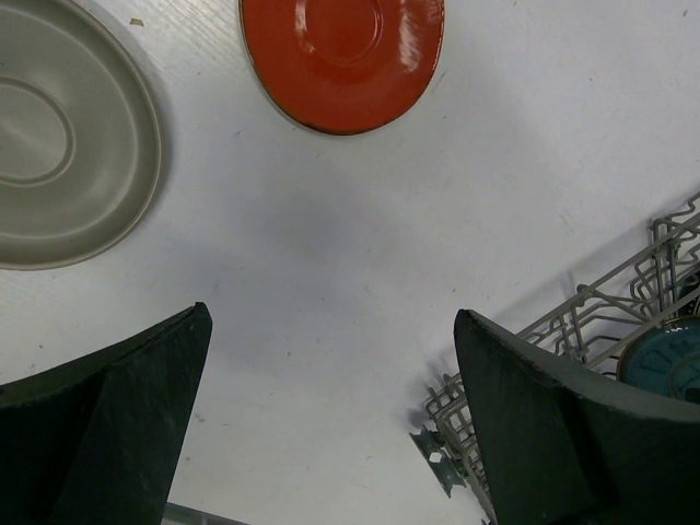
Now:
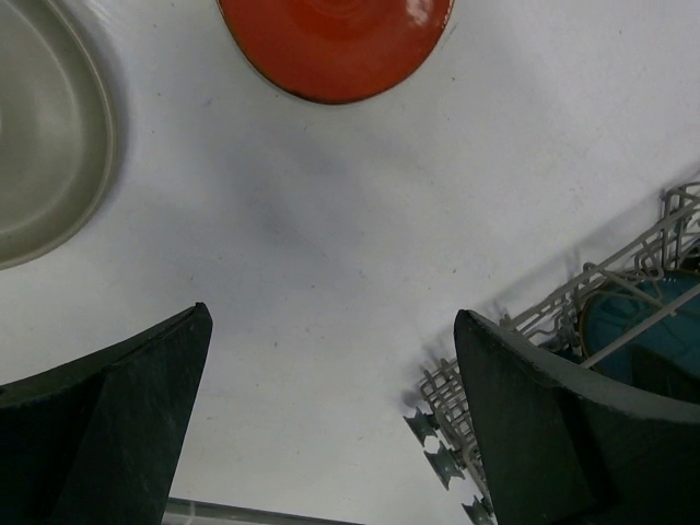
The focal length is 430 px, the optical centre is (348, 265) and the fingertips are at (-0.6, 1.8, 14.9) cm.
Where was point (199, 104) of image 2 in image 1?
[230, 135]
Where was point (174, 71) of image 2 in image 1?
[212, 108]
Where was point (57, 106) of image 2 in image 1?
[120, 136]
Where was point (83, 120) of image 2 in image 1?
[139, 146]
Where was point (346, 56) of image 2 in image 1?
[351, 96]
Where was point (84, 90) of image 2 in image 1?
[142, 122]
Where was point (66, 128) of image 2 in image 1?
[125, 152]
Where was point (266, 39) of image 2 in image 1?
[286, 82]
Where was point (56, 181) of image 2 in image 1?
[112, 194]
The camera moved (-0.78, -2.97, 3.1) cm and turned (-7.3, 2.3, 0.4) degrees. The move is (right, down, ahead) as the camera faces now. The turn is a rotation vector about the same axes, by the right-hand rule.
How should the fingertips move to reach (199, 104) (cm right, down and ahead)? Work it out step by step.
Same point in image 1: (230, 135)
Lens distortion: small
With the camera's turn undone = (230, 135) rotated by (7.3, -2.3, -0.4) degrees = (204, 71)
Disparity in y = 71 − 104 = -33 px
Pixels from centre = 71 − 265 = -194 px
Depth = (focal length × move down − pixels from centre × move ahead) / disparity = (430 × (-2.97) − (-194) × 3.1) / (-33) = (-1277.1 − (-601.4)) / (-33) = -675.7 / (-33) = 20.5 cm
Right of the camera = (x − centre x) × depth / focal length = (199 − 348) × 20.5 / 430 = -7.1 cm
Down from the camera = (y − centre y) × depth / focal length = (104 − 265) × 20.5 / 430 = -7.7 cm
From the fingertips = (right, down, depth) − fingertips = (-7.1, -7.7, 20.5) − (-0.6, 1.8, 14.9) = (-6.5, -9.5, 5.6) cm
Is that point where the fingertips would close? no
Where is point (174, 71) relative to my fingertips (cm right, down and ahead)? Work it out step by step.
Same point in image 1: (212, 108)
Lens distortion: small
With the camera's turn undone = (212, 108) rotated by (7.3, -2.3, -0.4) degrees = (183, 41)
Disparity in y = 41 − 71 = -30 px
Pixels from centre = 41 − 265 = -224 px
Depth = (focal length × move down − pixels from centre × move ahead) / disparity = (430 × (-2.97) − (-224) × 3.1) / (-30) = (-1277.1 − (-694.4)) / (-30) = -582.7 / (-30) = 19.4 cm
Right of the camera = (x − centre x) × depth / focal length = (174 − 348) × 19.4 / 430 = -7.9 cm
Down from the camera = (y − centre y) × depth / focal length = (71 − 265) × 19.4 / 430 = -8.8 cm
From the fingertips = (right, down, depth) − fingertips = (-7.9, -8.8, 19.4) − (-0.6, 1.8, 14.9) = (-7.3, -10.6, 4.5) cm
Is that point where the fingertips would close? no
